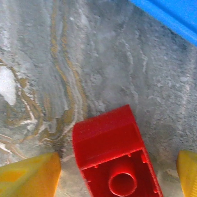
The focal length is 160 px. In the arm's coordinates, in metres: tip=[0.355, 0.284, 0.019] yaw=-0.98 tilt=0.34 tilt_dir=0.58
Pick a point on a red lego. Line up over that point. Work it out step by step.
Red lego: at (110, 156)
Spot straight below the gripper: (118, 159)
Gap right in the image ≈ -0.004 m
Gap up in the image ≈ 0.011 m
Image right, in the arm's axes = (cos(yaw), sin(yaw)) = (cos(-0.98), sin(-0.98)) = (0.557, -0.830)
Image up, in the arm's axes = (-sin(yaw), cos(yaw)) = (0.830, 0.557)
Move = gap right · image right + gap up · image up = -0.004 · (0.557, -0.830) + 0.011 · (0.830, 0.557) = (0.007, 0.009) m
New position = tip + move = (0.355, 0.284) + (0.007, 0.009) = (0.362, 0.293) m
Distance to move = √(0.007² + 0.009²) = 0.011 m
Lined up already (within 0.02 m)? 0.011 < 0.02, so yes
